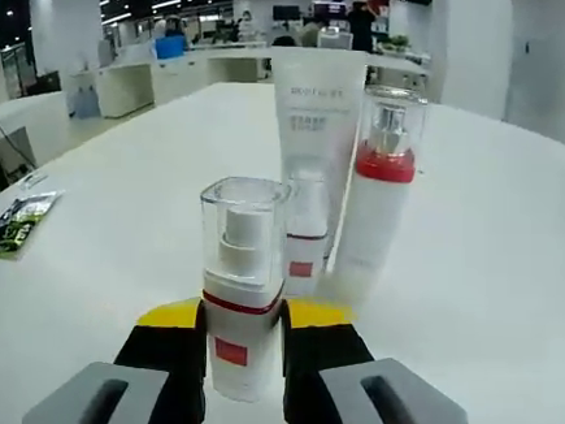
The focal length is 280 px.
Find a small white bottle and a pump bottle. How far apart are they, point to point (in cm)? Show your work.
Small white bottle: at (307, 230), depth ≈ 15.9 cm
Pump bottle: at (243, 290), depth ≈ 8.7 cm
Gap in the image plane ≈ 3.9 cm
Depth gap = 15.9 − 8.7 = 7.2 cm
Total distance = √(gap in the image plane² + depth gap²) = √(3.9² + 7.2²) = 8.2 cm
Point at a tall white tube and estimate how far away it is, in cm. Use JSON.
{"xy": [318, 134], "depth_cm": 16.0}
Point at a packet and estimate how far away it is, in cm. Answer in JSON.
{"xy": [16, 224], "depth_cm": 30.3}
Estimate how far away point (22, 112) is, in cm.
139.1
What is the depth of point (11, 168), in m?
1.519
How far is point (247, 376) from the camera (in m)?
0.105
